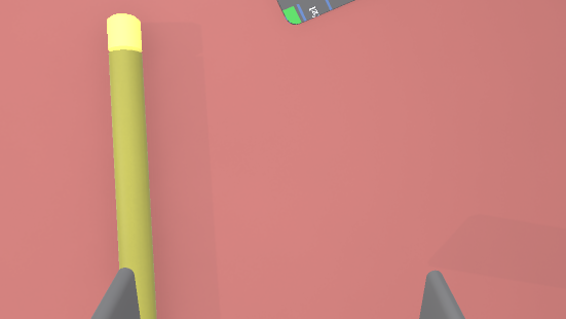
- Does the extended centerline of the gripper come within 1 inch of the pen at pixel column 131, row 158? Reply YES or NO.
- NO
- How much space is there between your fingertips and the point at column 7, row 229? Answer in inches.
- 3.0 inches
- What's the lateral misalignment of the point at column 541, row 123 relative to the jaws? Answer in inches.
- 3.6 inches to the right
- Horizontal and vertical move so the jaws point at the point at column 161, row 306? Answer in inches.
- 1.3 inches to the left and 1.0 inches down
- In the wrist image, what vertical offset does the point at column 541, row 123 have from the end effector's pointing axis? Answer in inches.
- 0.4 inches up
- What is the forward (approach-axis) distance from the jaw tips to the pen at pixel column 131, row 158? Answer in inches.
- 1.4 inches
